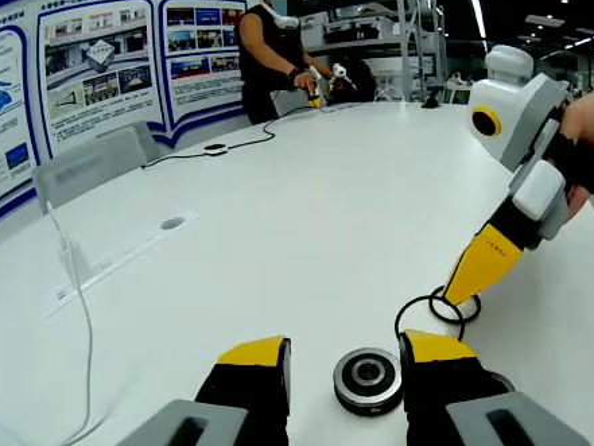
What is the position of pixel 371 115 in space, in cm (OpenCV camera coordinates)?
(29.4, -44.0, 107.3)

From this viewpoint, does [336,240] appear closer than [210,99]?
Yes

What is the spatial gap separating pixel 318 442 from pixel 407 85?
2435mm

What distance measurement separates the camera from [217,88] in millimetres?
2290

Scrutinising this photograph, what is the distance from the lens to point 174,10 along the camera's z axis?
5.445 feet

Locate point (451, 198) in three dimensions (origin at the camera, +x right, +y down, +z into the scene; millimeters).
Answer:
(216, -32, 356)

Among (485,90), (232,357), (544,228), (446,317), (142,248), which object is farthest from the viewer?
(142,248)

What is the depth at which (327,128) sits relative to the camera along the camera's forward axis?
2.996ft

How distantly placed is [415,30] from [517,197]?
3.174 m

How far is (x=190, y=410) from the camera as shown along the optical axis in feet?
0.189

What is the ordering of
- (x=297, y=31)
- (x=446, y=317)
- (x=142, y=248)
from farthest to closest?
(x=297, y=31), (x=142, y=248), (x=446, y=317)

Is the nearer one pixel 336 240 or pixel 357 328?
pixel 357 328

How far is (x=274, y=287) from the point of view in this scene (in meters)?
0.263

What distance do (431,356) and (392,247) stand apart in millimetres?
210

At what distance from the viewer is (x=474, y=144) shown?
568 millimetres

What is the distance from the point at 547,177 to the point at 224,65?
269.1cm

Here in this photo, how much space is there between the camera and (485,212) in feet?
1.013

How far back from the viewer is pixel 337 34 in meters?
2.147

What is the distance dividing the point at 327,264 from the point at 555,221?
20.7cm

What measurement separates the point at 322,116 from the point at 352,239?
1.005m

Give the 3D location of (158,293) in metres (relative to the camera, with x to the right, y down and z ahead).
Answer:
(-0.152, 0.076, 0.277)

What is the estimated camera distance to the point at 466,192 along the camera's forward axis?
366mm

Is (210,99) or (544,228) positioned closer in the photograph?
(544,228)
